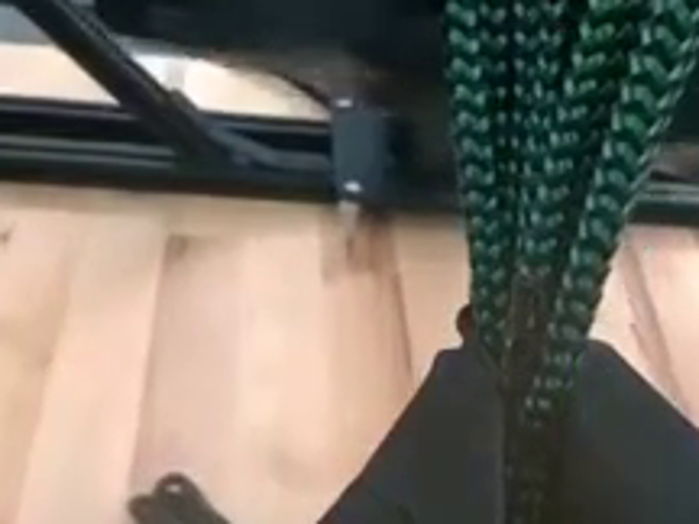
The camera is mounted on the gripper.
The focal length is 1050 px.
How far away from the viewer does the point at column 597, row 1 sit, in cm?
8.6 centimetres
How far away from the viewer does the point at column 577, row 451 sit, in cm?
8.1 centimetres
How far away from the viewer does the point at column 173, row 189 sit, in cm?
66.9 centimetres
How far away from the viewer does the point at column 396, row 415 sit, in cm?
53.6 centimetres
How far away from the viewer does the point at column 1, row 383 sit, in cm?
52.4 centimetres
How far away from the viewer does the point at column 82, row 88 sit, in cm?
73.0 centimetres
